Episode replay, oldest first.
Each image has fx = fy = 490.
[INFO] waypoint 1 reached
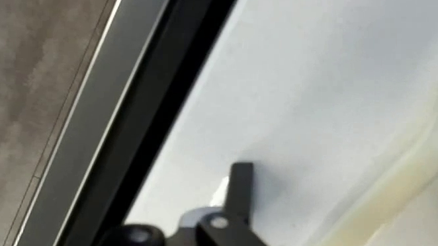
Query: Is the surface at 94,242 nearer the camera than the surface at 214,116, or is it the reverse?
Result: surface at 214,116
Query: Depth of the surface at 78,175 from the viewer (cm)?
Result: 23.0
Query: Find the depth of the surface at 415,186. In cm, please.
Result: 16.2
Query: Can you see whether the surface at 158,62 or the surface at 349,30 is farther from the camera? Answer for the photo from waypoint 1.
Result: surface at 158,62
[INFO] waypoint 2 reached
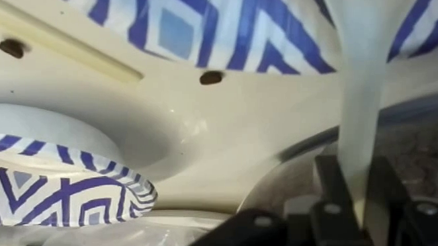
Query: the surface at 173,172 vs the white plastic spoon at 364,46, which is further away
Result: surface at 173,172
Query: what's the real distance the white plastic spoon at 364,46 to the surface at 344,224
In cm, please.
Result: 5.3
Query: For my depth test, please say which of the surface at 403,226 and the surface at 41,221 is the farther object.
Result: surface at 41,221
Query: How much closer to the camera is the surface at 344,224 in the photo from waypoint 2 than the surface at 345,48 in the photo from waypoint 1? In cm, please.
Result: 3.2
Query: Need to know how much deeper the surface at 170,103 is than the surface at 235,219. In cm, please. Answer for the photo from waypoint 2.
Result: 13.7
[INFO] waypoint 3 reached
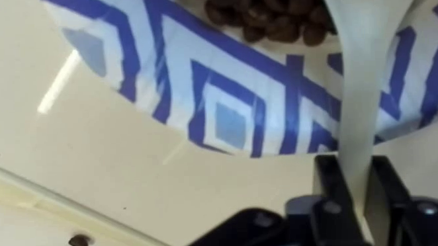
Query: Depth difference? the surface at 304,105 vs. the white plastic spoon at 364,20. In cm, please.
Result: 2.5
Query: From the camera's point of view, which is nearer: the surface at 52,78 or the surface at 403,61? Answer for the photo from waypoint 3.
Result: surface at 403,61
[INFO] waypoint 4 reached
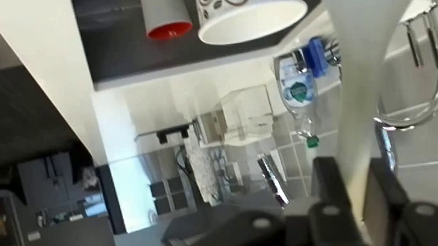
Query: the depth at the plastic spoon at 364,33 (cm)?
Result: 16.0
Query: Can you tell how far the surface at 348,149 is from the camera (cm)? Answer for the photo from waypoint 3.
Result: 15.5
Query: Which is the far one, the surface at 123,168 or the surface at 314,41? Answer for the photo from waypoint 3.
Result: surface at 123,168
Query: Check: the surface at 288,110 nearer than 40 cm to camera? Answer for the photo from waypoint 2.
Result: yep
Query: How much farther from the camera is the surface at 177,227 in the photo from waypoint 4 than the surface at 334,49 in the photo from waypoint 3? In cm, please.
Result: 224.7
